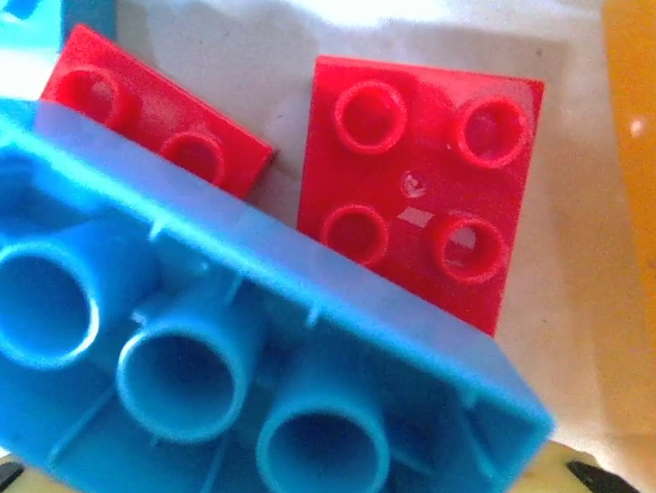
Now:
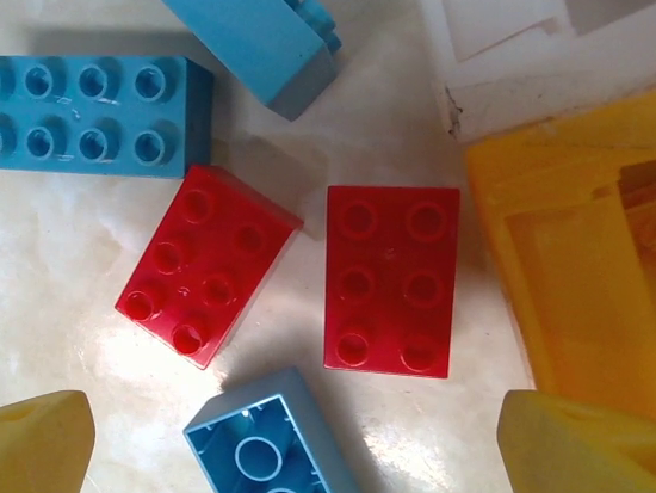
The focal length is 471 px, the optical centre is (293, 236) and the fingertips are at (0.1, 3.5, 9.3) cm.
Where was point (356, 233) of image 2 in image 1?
[362, 143]
